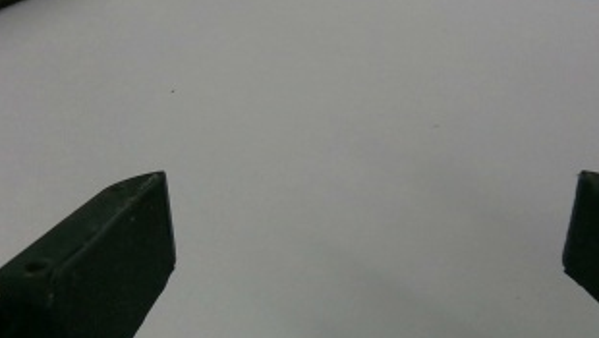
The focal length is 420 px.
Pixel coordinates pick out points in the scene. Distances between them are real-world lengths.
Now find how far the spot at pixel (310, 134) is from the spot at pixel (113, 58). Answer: Approx. 180 millimeters.
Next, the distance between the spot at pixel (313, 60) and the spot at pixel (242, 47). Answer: Approx. 60 millimeters.
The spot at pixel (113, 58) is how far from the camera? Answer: Approx. 333 millimeters.
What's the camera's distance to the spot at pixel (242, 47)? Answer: Approx. 327 millimeters.
